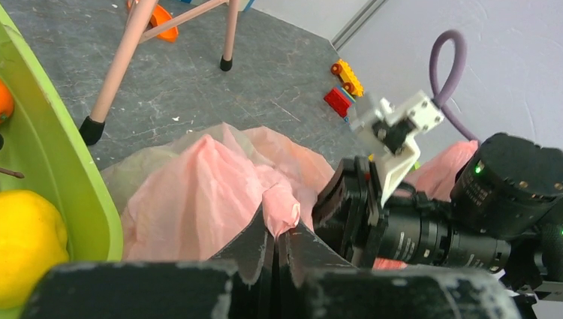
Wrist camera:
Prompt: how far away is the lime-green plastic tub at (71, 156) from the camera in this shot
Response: approximately 23.5cm

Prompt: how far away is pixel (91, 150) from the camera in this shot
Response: approximately 32.5cm

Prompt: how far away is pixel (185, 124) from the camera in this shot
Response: approximately 42.4cm

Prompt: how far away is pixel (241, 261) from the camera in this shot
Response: approximately 7.8cm

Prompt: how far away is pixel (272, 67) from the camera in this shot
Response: approximately 65.6cm

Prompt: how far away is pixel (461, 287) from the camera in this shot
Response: approximately 3.2cm

